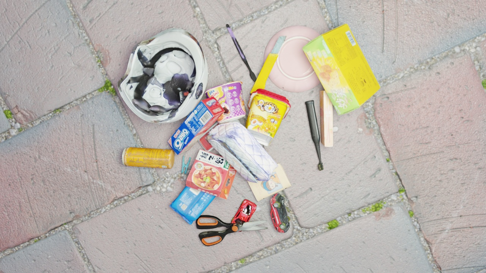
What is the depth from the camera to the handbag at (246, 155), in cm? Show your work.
Edges: (217, 125), (269, 179)
Physical span parallel to the image plane ≈ 21.0 cm
Apparent span = √((269 − 217)² + (179 − 125)²) = 75 px
Focal length ≈ 350 px
Depth = focal length × physical span / apparent span = 350 × 21.0 / 75 = 98.0 cm
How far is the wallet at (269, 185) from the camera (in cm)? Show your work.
Edges: (251, 191), (286, 174)
Physical span parallel to the image plane ≈ 11.7 cm
Apparent span = √((286 − 251)² + (191 − 174)²) = 39 px
Depth = focal length × physical span / apparent span = 350 × 11.7 / 39 = 105.0 cm
